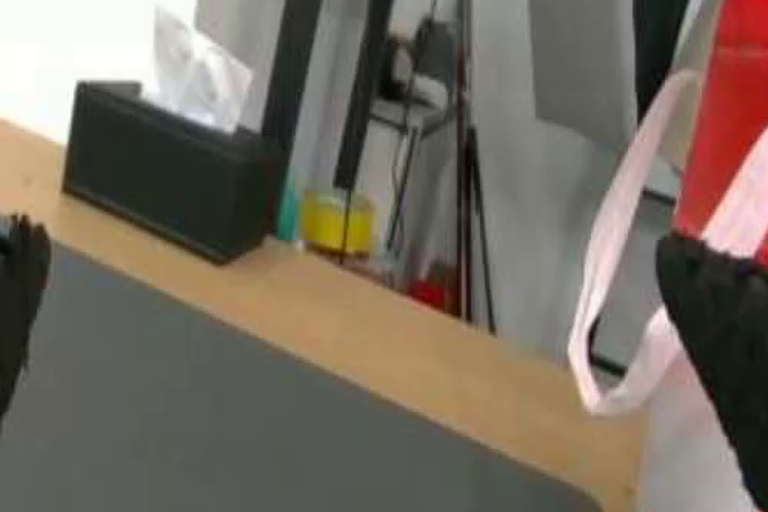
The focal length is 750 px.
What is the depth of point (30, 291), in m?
0.119
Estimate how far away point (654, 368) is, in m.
0.317
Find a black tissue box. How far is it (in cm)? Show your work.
Location: (185, 180)
Opposite edges: (71, 129), (274, 214)
Apparent span = √((274 - 71)² + (214 - 129)²) = 220 px
Real span ≈ 23.0 cm
Depth = focal length × real span / apparent span = 750 × 23.0 / 220 = 78.4 cm
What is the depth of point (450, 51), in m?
2.773
